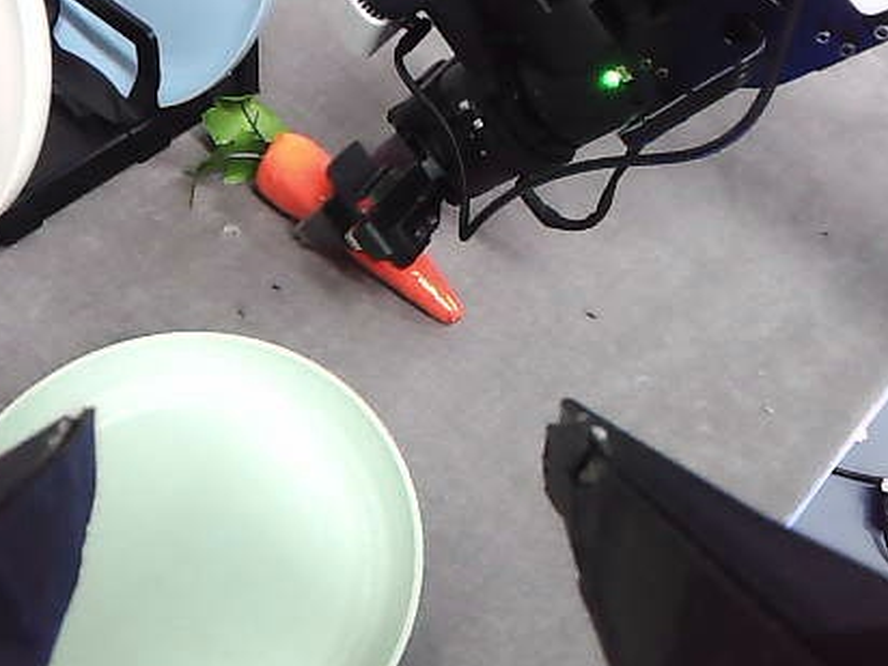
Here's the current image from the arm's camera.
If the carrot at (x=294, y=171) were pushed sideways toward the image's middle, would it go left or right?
right
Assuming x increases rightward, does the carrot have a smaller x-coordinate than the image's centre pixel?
yes
